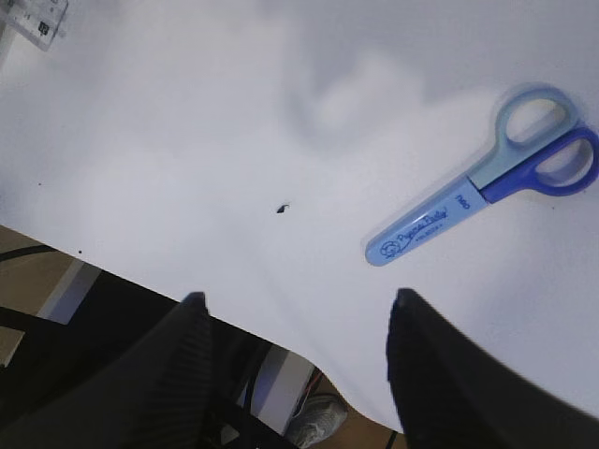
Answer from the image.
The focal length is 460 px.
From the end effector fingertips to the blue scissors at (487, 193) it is 140 mm.
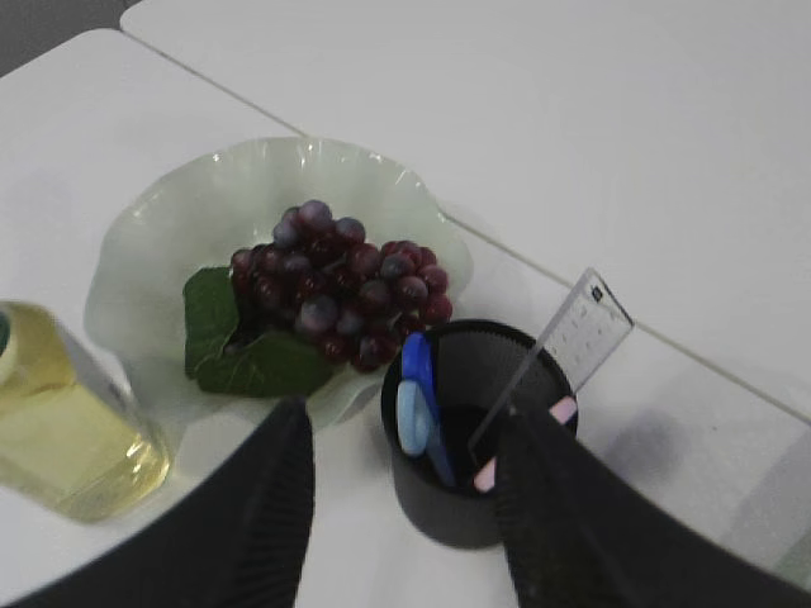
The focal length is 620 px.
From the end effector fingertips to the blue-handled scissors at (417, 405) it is 122 mm.
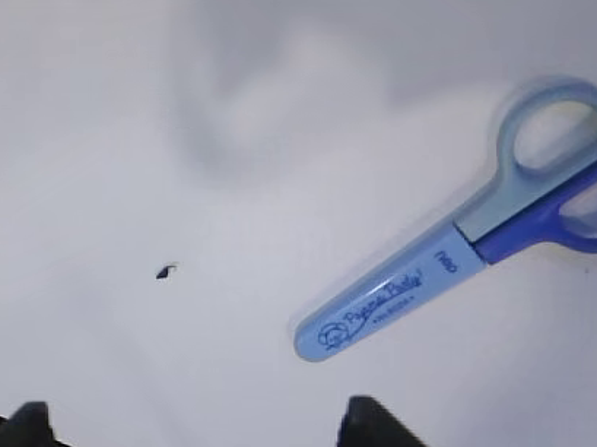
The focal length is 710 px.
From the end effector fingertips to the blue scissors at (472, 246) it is 138 mm.
